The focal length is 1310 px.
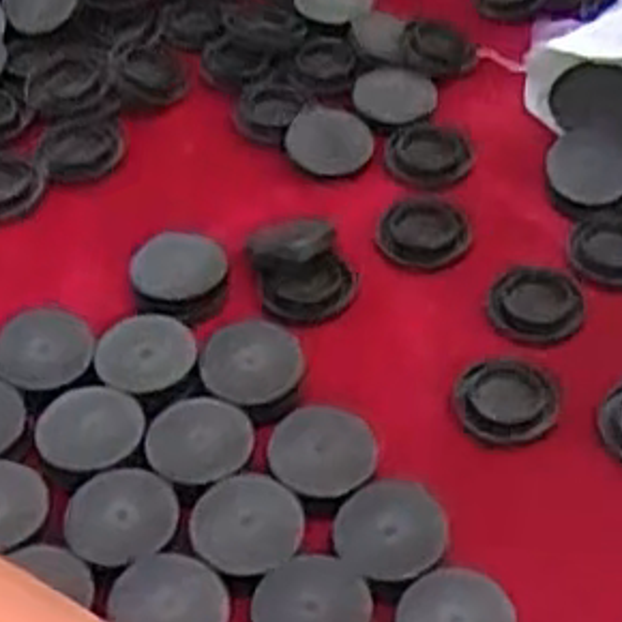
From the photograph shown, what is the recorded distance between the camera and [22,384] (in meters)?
0.421

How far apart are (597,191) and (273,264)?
0.129 metres

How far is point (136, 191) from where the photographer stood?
476 millimetres

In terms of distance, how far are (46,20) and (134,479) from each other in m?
0.234

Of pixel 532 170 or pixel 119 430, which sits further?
pixel 532 170

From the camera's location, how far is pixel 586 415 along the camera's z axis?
416 millimetres

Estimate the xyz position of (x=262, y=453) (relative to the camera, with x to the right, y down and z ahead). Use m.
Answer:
(-0.015, 0.043, 0.402)

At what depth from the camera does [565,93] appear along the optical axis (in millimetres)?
509

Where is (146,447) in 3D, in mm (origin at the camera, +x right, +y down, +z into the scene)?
(-50, 42, 403)

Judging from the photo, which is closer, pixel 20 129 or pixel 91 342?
pixel 91 342

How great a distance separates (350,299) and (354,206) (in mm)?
44

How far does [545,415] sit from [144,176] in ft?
0.571

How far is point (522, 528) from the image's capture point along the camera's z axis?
0.396 meters

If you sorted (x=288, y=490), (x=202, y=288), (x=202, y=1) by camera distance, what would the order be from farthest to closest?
1. (x=202, y=1)
2. (x=202, y=288)
3. (x=288, y=490)

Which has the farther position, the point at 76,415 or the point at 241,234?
the point at 241,234

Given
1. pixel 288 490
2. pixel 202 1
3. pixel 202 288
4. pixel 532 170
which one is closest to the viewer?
pixel 288 490

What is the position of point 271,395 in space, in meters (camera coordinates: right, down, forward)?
(-0.012, 0.027, 0.415)

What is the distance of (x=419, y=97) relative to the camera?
1.705 ft

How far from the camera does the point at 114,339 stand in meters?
0.436

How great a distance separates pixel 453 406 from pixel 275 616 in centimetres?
9.6

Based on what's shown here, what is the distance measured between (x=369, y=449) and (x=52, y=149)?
18.3 cm

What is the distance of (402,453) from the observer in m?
0.415

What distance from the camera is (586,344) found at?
0.437 metres
